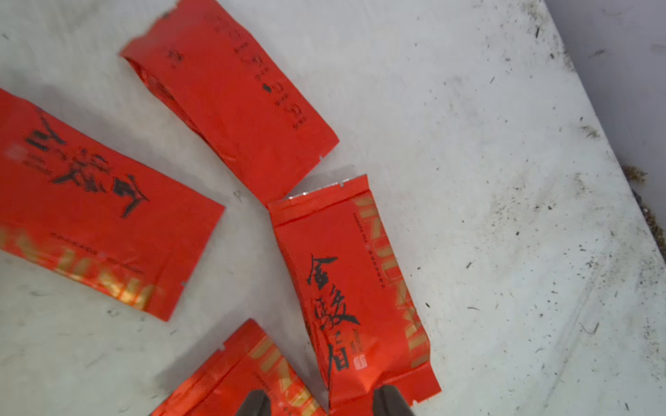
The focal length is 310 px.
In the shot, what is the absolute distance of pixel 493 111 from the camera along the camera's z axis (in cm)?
21.6

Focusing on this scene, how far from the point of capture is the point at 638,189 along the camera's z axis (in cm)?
25.3

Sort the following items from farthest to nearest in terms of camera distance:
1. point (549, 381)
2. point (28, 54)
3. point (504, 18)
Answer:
1. point (504, 18)
2. point (549, 381)
3. point (28, 54)

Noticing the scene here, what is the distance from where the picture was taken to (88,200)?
0.420ft

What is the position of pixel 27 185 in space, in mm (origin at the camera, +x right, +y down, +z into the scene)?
(-122, -8, 122)

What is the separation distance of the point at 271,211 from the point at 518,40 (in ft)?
0.704

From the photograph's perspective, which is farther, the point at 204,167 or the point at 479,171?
the point at 479,171

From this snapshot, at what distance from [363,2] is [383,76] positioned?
4.7cm

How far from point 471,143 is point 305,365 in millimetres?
158

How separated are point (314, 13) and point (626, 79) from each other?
0.230 metres

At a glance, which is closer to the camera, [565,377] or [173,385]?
[173,385]

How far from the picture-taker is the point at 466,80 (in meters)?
0.215

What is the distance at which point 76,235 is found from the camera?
0.411ft

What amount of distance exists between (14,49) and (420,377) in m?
0.238

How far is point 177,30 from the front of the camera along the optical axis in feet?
0.503

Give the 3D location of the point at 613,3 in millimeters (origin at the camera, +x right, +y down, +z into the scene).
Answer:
(196, -133, 236)

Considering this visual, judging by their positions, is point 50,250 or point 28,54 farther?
point 28,54

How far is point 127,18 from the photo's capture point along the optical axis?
0.160 meters

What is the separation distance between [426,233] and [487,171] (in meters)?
0.060

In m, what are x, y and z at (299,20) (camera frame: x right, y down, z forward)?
(-0.020, -0.101, 0.188)

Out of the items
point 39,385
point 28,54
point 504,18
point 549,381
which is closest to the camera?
point 39,385

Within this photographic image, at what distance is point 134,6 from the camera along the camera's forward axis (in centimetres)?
16.3

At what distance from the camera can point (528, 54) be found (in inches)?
9.29
